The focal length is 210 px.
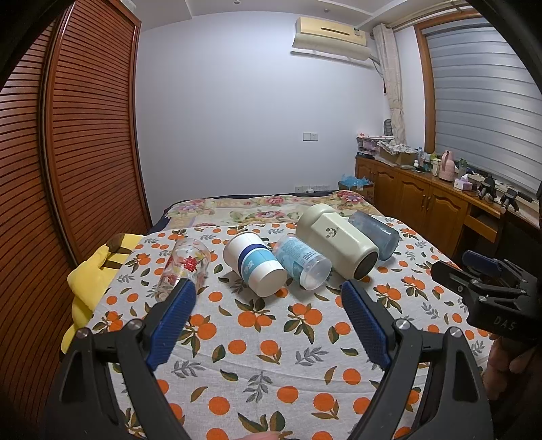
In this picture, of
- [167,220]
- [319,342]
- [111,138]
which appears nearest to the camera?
[319,342]

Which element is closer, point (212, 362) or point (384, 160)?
point (212, 362)

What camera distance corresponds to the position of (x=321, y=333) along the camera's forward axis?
221 millimetres

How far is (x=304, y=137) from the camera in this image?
2.086 meters

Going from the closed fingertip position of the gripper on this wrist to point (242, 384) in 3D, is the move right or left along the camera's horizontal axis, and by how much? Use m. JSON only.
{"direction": "left", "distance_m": 0.027}

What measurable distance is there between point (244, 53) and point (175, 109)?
91.8cm

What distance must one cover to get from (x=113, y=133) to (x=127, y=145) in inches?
6.31

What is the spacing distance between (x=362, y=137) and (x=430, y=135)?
2.607ft

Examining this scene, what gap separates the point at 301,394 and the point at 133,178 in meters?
1.299

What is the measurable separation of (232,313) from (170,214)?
1.127 m

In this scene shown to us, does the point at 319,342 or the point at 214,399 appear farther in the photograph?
the point at 319,342

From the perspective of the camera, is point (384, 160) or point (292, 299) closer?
point (292, 299)

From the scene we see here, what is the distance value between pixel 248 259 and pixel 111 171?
0.957m

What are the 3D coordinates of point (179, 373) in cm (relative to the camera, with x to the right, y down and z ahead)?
(-9.6, 15.9, 16.5)

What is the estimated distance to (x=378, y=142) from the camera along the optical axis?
66.96 inches

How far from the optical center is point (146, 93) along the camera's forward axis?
5.238 feet

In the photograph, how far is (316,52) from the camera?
5.428 feet

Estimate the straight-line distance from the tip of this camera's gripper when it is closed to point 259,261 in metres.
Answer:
0.144

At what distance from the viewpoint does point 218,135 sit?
1.954m

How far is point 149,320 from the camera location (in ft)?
0.236

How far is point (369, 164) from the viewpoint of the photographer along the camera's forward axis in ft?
6.538

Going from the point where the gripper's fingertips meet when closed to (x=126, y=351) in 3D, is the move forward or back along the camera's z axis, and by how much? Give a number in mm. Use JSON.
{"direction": "back", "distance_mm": 79}

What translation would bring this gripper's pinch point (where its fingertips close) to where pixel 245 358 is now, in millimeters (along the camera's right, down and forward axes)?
(-26, 111, 62)

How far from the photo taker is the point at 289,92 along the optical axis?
1.852m

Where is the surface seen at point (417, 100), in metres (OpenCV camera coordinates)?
(1.514, -1.276, 1.435)

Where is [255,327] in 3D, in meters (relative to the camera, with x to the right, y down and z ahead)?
(-0.017, 0.125, 0.234)

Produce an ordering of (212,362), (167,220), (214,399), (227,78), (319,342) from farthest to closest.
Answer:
(227,78), (167,220), (319,342), (212,362), (214,399)
